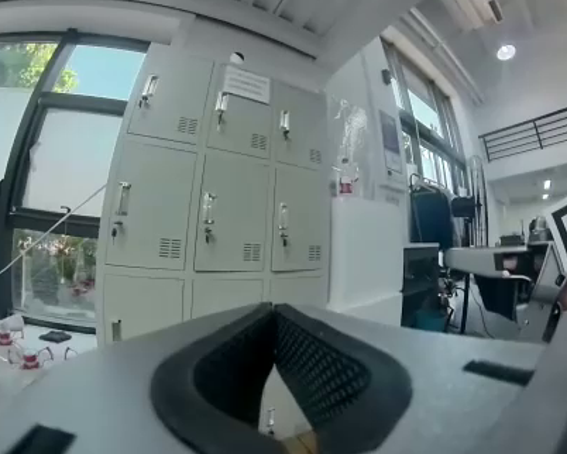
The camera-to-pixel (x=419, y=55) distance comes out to 10.6 feet.
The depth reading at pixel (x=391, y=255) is 3.7 feet.
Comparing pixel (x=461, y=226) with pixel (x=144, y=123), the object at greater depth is pixel (x=461, y=226).
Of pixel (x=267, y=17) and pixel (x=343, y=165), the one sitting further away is pixel (x=267, y=17).
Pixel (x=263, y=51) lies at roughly 4.5 feet from the camera.
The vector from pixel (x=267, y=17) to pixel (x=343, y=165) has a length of 4.8 feet.
